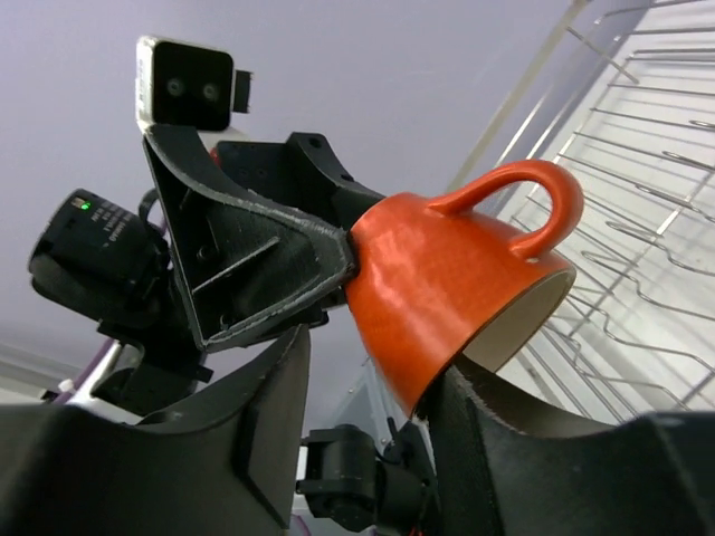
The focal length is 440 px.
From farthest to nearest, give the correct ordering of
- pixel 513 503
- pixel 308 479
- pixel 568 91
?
pixel 568 91 → pixel 308 479 → pixel 513 503

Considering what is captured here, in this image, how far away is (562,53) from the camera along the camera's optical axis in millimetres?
566

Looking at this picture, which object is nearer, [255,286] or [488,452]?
[488,452]

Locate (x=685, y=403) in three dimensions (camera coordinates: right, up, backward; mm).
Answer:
(230, -93, -313)

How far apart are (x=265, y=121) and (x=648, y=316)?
1.545 ft

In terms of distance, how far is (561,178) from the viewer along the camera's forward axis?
4.11 inches

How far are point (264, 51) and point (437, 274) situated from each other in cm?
50.1

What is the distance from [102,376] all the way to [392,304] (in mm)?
257

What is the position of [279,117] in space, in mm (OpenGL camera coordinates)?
(-110, 199, -555)

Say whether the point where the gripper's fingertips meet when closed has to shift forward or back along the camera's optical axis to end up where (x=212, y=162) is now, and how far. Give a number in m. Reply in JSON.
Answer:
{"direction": "forward", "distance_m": 0.031}

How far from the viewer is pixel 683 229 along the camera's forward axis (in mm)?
370

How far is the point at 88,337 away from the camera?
66.3cm

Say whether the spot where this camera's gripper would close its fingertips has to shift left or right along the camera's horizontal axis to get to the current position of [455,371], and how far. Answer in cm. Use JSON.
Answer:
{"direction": "right", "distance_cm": 2.2}

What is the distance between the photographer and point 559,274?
11.7cm

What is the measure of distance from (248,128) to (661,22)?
1.650 feet

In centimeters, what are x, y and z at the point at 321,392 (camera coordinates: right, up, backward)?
(-8.2, -21.3, -79.6)

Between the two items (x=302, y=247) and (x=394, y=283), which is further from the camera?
(x=302, y=247)

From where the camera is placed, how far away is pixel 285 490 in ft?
0.354

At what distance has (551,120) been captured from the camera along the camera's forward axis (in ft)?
1.965

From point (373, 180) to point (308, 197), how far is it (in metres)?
0.401

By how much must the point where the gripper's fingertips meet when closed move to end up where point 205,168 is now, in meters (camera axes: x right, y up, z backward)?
(-0.063, 0.061, -0.026)

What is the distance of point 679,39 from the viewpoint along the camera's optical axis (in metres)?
0.464

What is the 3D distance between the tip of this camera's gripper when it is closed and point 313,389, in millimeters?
674

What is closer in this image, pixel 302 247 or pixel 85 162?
pixel 302 247

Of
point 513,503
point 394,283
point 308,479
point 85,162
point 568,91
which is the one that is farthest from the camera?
point 568,91

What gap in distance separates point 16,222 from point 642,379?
0.732 m

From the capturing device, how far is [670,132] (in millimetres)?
423
